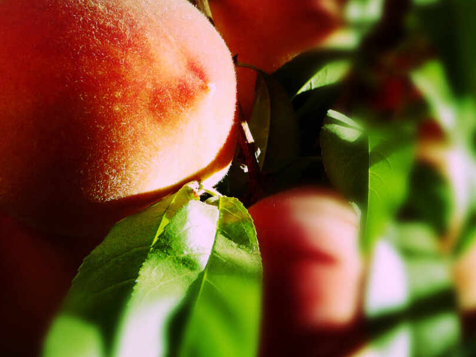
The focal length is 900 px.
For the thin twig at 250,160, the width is 0.3cm.
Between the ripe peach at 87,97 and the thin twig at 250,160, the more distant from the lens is the thin twig.
